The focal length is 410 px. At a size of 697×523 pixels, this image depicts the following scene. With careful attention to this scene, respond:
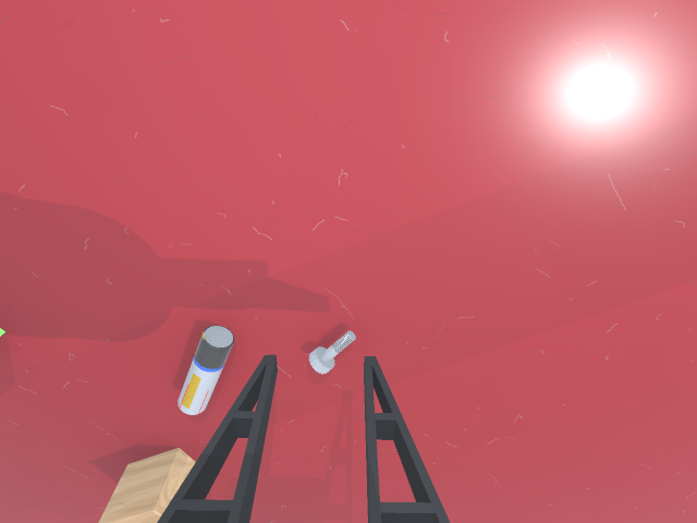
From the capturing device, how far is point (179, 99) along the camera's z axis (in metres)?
0.14

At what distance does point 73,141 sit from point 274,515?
258 mm

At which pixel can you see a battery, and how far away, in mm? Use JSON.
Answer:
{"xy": [205, 369], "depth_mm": 187}

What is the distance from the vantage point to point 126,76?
13.6 centimetres

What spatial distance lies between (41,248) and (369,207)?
0.14 metres

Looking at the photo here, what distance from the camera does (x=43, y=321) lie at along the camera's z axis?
0.631ft

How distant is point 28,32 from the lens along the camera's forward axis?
5.10 inches

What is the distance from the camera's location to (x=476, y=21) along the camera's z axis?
0.13 metres

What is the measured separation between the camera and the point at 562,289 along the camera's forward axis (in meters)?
0.18

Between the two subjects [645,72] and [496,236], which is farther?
[496,236]

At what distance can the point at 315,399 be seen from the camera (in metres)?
0.22

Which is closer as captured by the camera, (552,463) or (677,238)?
(677,238)

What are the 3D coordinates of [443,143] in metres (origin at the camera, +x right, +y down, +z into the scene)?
(0.034, -0.042, 0.145)

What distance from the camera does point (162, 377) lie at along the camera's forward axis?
0.21 m

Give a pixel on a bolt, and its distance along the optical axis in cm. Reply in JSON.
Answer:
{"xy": [326, 355], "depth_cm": 19.0}

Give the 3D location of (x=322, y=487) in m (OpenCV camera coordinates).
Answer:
(-0.016, 0.143, 0.260)

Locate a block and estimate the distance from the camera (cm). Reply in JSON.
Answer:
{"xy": [147, 488], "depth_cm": 22.5}

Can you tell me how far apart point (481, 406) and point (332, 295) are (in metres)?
0.11

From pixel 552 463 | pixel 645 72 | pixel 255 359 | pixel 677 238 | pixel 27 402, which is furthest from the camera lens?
pixel 552 463

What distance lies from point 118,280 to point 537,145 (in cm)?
17.8
